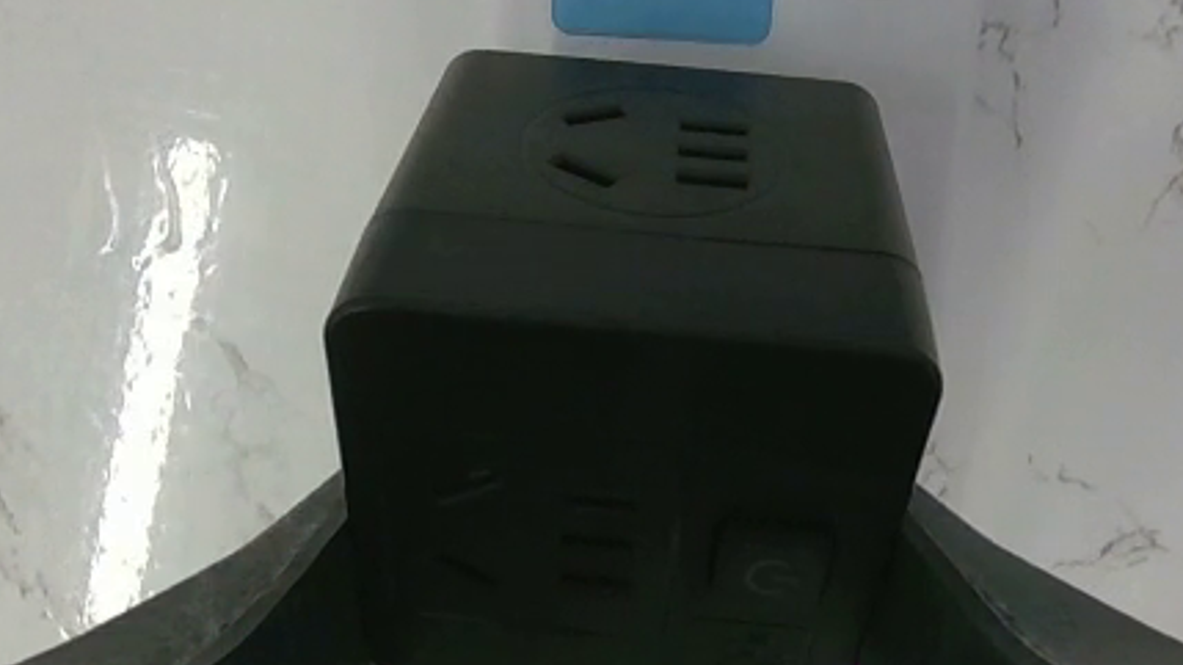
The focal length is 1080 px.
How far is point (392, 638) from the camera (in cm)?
12.8
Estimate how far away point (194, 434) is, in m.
0.216
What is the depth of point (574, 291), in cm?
10.4
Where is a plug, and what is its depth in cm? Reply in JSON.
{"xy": [630, 343], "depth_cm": 10.2}
